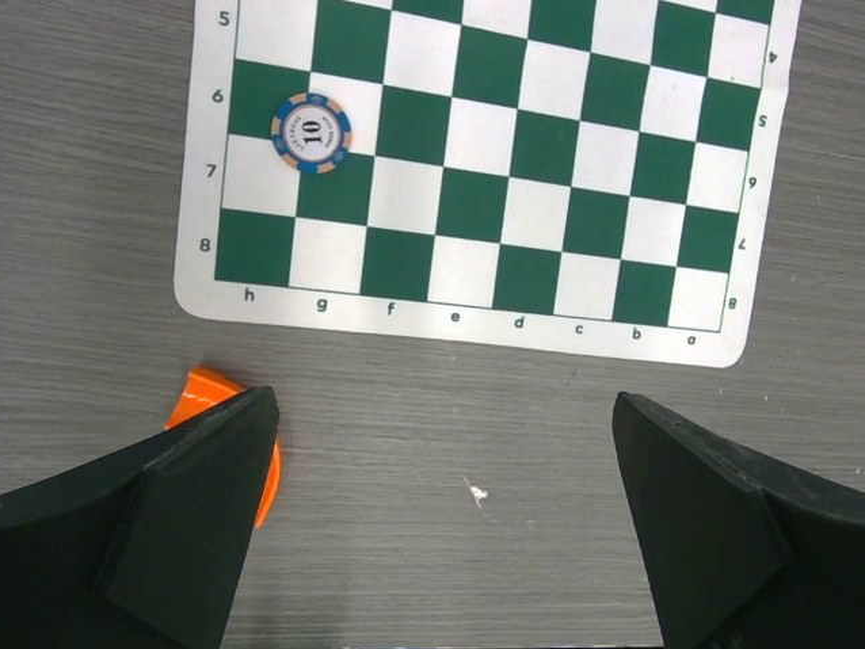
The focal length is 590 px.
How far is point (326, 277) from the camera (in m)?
0.311
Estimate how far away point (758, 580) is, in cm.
8.0
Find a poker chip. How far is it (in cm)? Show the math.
Position in the image: (312, 133)
Endpoints: (302, 173), (318, 95)
Apparent size = sqrt((318 - 302)^2 + (173 - 95)^2) = 80 px
Physical size: about 4.0 cm
Distance from the camera = focal length * physical size / apparent size = 590 * 4.0 / 80 = 29.5 cm
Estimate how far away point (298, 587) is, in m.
0.331
